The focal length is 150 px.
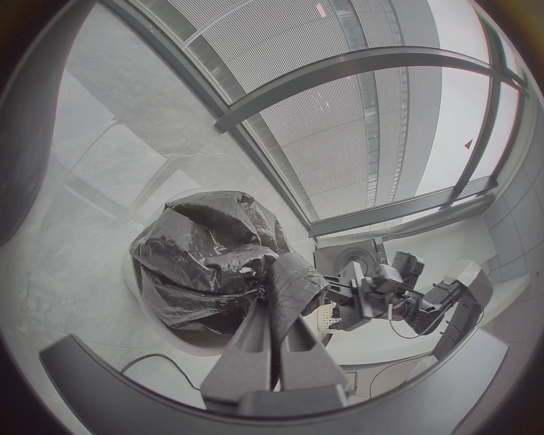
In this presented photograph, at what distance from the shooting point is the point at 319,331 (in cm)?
127.5

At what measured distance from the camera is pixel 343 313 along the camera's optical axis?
0.578 ft

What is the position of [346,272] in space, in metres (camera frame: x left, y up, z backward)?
(-0.121, -0.092, -0.219)

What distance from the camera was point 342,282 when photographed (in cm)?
19.8

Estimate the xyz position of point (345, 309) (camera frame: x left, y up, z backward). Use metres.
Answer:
(-0.105, -0.135, -0.178)

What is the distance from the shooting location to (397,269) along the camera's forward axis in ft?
0.60

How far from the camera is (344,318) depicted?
17.1 cm

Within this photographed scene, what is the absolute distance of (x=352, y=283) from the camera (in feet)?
0.61

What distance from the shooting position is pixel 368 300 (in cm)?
16.4

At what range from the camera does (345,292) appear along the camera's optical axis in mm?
177

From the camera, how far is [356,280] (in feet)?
0.61
